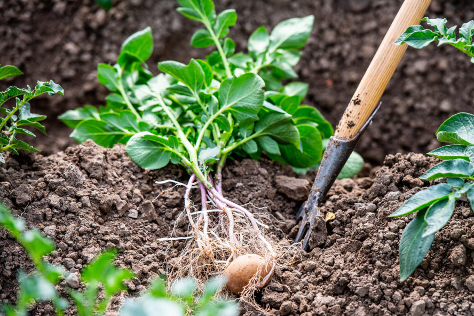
Straight-line distance, the green leaf at pixel (413, 245) to the small potato at pixel (245, 271)? 0.196 metres.
How far into the scene is the small potato at pixel (245, 271), counting from the camera? 0.827 metres.
Which sits further from the lens, the spot at pixel (324, 180) or the green leaf at pixel (413, 245)? The spot at pixel (324, 180).
I'd like the distance from the camera to the spot at pixel (418, 249). 0.753 metres.
If you measured straight from the spot at pixel (324, 180) to the spot at pixel (418, 249) with a ruler, what would you get? 0.214 metres.
